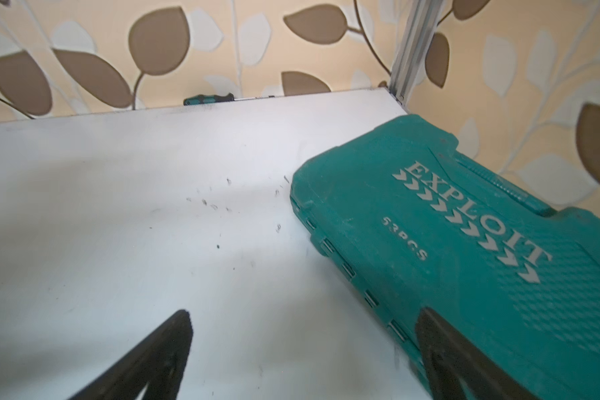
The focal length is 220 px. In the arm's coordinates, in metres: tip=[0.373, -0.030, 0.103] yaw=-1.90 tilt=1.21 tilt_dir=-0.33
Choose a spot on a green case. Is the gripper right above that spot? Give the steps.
Green case: pixel (458, 242)
Where the gripper would land: (300, 364)
Gap right in the picture ≈ 0.119 m
Gap up in the picture ≈ 0.065 m
Picture right, in the arm's axes = (cos(yaw), sin(yaw)) = (cos(-1.90), sin(-1.90)) = (-0.323, -0.946)
Picture up, in the arm's axes = (-sin(yaw), cos(yaw)) = (0.946, -0.323)
Move = gap right · picture right + gap up · picture up = 0.119 · (-0.323, -0.946) + 0.065 · (0.946, -0.323) = (0.023, -0.134) m
Goal = tip + move = (0.373, -0.030) + (0.023, -0.134) = (0.396, -0.164) m
Length of the move = √(0.023² + (-0.134)²) = 0.136 m
Lined up (within 0.02 m)? 0.136 ≥ 0.02, so no
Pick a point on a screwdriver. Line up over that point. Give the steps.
Screwdriver: pixel (207, 100)
Where the gripper would land: (300, 364)
Gap right in the picture ≈ -0.171 m
Gap up in the picture ≈ 0.364 m
Picture right, in the arm's axes = (cos(yaw), sin(yaw)) = (cos(-1.90), sin(-1.90)) = (-0.323, -0.946)
Picture up, in the arm's axes = (-sin(yaw), cos(yaw)) = (0.946, -0.323)
Move = gap right · picture right + gap up · picture up = -0.171 · (-0.323, -0.946) + 0.364 · (0.946, -0.323) = (0.400, 0.044) m
Goal = tip + move = (0.373, -0.030) + (0.400, 0.044) = (0.773, 0.014) m
Length of the move = √(0.400² + 0.044²) = 0.402 m
Lined up before moving (within 0.02 m)? 0.402 ≥ 0.02, so no
